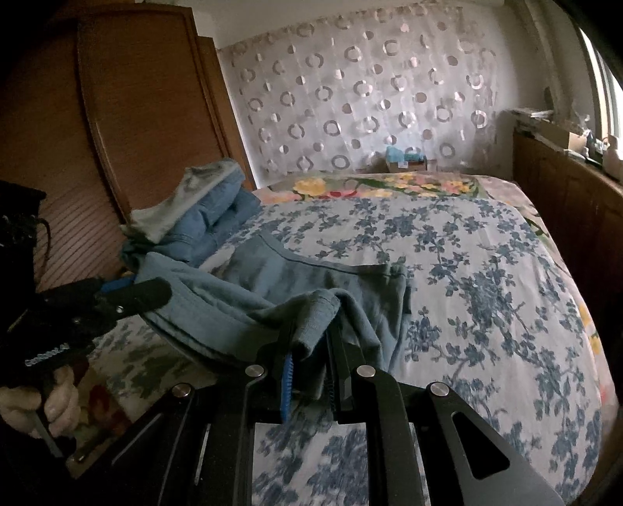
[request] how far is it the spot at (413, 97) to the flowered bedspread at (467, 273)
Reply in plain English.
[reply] The direct distance between the spot at (413, 97) and the flowered bedspread at (467, 273) works out to 1864 millimeters.
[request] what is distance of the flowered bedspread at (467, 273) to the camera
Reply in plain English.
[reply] Along the camera's viewing axis, the flowered bedspread at (467, 273) is 240 millimeters out.
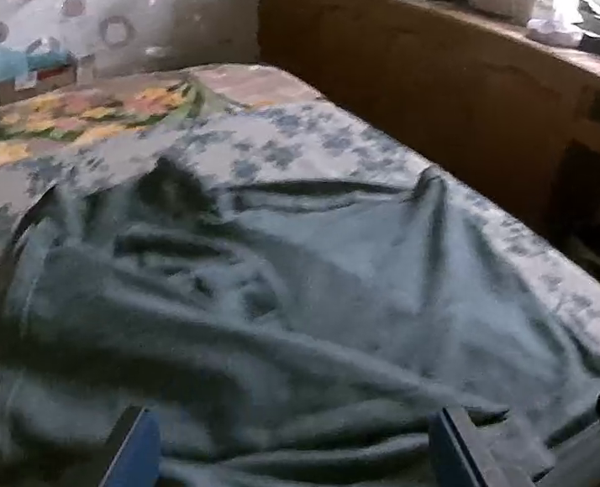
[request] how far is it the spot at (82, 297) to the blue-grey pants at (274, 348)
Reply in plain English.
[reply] The direct distance between the spot at (82, 297) and the blue-grey pants at (274, 348) works out to 100 millimeters.
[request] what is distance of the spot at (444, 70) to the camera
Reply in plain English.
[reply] Along the camera's viewing axis, the spot at (444, 70) is 1544 millimeters out.
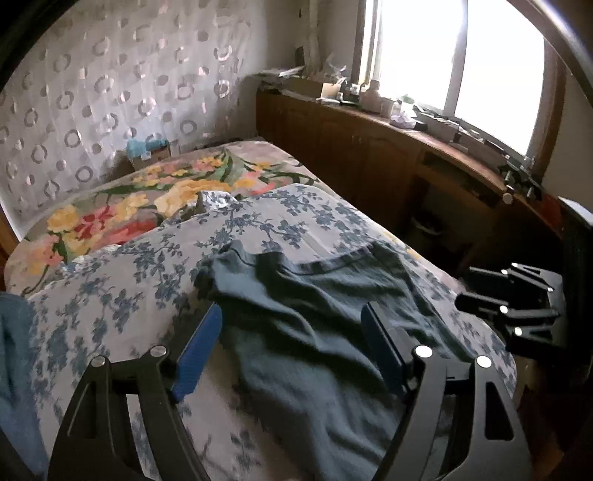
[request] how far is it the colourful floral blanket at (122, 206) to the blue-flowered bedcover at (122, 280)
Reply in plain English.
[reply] The direct distance between the colourful floral blanket at (122, 206) and the blue-flowered bedcover at (122, 280) works out to 732 millimeters.
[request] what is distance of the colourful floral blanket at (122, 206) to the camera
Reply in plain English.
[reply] Along the camera's viewing axis, the colourful floral blanket at (122, 206) is 728 millimeters out.
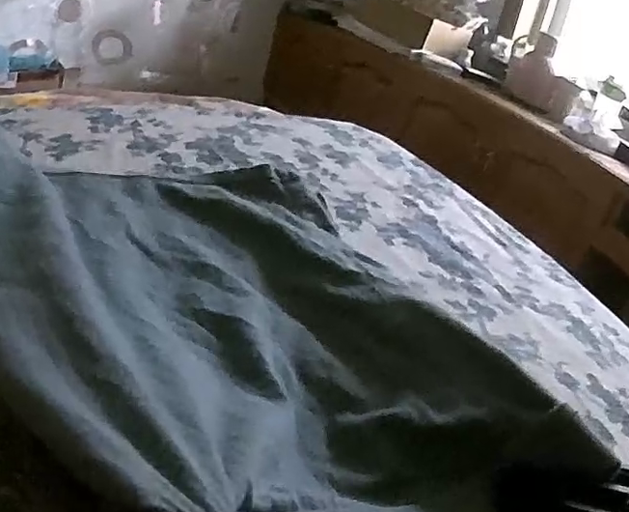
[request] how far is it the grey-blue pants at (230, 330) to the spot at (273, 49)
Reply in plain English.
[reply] The direct distance between the grey-blue pants at (230, 330) and the spot at (273, 49) works out to 2322 millimeters.
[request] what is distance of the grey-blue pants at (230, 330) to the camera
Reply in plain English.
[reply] Along the camera's viewing axis, the grey-blue pants at (230, 330) is 192 millimeters out.
